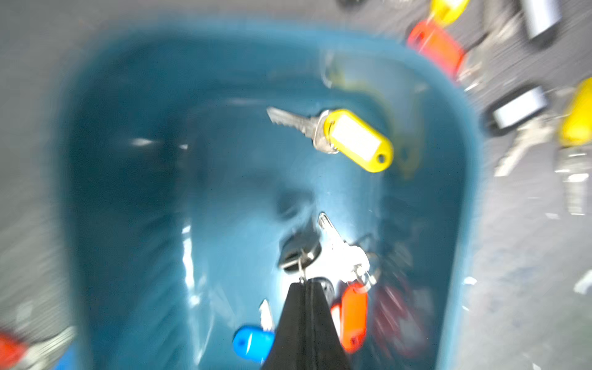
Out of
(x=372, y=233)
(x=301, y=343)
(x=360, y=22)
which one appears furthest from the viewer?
(x=372, y=233)

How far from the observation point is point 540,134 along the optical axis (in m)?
0.154

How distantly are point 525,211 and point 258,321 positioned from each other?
22.5 cm

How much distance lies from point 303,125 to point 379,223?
86mm

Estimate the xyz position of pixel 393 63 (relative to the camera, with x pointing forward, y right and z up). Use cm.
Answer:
(7.7, 3.5, 4.0)

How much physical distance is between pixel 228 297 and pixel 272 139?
11.4 centimetres

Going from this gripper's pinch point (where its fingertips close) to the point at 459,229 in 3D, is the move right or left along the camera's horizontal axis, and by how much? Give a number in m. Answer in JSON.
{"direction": "right", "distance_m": 0.069}

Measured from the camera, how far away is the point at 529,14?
14.1 centimetres

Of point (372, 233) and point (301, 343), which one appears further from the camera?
point (372, 233)

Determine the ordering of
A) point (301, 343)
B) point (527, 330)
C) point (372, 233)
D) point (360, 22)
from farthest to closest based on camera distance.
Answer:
point (527, 330) → point (372, 233) → point (360, 22) → point (301, 343)

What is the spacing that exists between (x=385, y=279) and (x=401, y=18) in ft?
0.546

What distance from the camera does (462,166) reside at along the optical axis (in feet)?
0.285

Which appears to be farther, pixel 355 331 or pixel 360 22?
pixel 355 331

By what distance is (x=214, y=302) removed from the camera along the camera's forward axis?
6.08 inches

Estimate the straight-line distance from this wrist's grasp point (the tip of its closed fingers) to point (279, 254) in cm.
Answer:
5.9

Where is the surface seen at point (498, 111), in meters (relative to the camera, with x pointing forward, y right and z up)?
(0.148, 0.142, 0.045)

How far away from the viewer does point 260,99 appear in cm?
13.1

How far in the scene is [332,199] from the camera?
14.9 centimetres

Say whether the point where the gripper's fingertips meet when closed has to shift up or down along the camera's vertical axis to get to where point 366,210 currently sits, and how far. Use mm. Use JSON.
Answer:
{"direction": "up", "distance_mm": 29}

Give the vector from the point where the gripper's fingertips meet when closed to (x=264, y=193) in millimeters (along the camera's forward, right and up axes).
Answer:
(49, -25, 41)

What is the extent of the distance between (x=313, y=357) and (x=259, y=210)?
3.86 inches

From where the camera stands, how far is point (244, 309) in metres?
0.156

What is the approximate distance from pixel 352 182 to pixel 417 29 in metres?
0.103

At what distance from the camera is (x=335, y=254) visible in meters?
0.153

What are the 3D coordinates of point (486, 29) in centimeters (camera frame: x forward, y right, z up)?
(14.0, 12.6, 9.5)

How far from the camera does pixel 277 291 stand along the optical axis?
15.6 cm

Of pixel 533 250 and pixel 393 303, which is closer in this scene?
pixel 393 303
